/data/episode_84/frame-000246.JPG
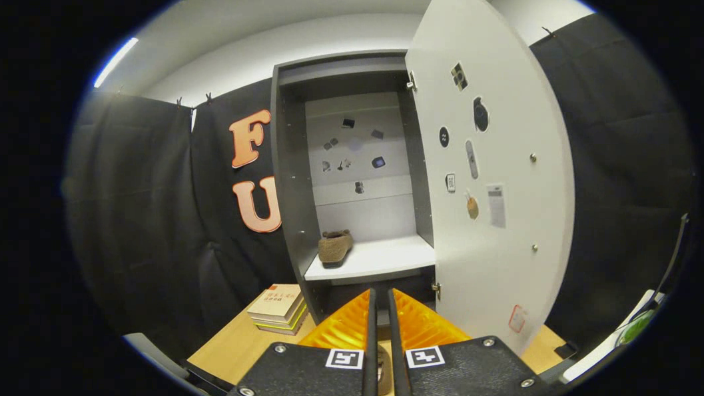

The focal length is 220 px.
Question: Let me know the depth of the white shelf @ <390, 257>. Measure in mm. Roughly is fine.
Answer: 531 millimeters.

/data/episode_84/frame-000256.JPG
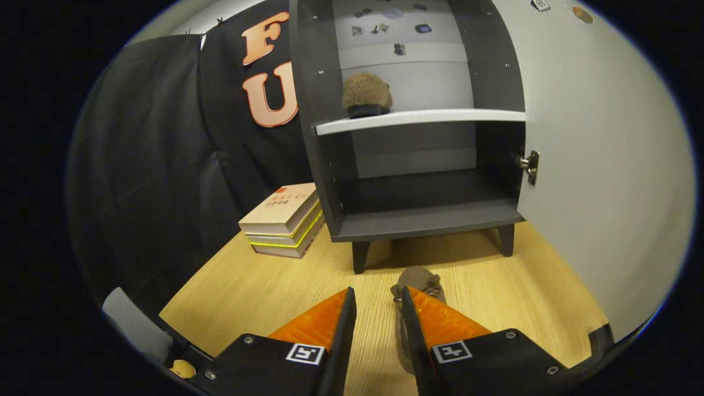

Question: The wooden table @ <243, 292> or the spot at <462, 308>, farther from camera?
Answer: The wooden table @ <243, 292>.

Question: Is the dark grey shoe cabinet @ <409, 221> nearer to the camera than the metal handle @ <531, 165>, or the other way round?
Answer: The metal handle.

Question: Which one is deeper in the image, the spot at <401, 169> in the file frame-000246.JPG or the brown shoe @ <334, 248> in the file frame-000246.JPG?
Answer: The spot at <401, 169> in the file frame-000246.JPG.

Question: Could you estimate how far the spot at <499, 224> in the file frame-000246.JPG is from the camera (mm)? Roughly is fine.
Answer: 214 millimeters.

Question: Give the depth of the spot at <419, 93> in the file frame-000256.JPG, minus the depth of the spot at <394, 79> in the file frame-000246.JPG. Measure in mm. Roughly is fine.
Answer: -72 millimeters.

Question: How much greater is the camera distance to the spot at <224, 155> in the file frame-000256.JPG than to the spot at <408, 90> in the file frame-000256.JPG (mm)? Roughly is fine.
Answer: 426 millimeters.

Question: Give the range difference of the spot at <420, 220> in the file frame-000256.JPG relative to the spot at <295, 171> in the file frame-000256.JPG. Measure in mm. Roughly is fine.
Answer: -521 millimeters.

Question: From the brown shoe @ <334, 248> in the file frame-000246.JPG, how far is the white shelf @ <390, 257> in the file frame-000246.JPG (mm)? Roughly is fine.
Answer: 144 millimeters.

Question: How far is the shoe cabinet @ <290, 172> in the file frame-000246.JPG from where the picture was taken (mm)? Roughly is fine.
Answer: 528 millimeters.

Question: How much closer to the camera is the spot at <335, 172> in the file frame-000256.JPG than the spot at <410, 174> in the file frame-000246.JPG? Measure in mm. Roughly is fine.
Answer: 303 millimeters.

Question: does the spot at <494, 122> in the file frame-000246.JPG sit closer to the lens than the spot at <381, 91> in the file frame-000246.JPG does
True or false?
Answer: True.

